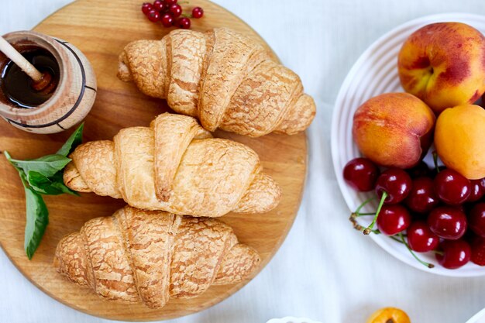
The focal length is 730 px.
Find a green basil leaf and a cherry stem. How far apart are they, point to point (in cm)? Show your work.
Green basil leaf: pixel (34, 221), depth ~ 48.7 cm
Cherry stem: pixel (376, 214), depth ~ 49.6 cm
Gap in the image plane ~ 23.0 cm
Depth gap = 49.6 - 48.7 = 0.9 cm
Straight-line distance = sqrt(gap in the image plane**2 + depth gap**2) = sqrt(23.0**2 + 0.9**2) = 23.0 cm
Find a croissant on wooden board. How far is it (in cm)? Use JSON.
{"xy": [173, 170], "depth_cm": 46.4}
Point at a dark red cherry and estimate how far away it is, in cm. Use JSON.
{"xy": [448, 222], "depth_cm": 49.5}
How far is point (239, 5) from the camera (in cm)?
54.6
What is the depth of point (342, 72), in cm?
55.1
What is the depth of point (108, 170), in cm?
47.2
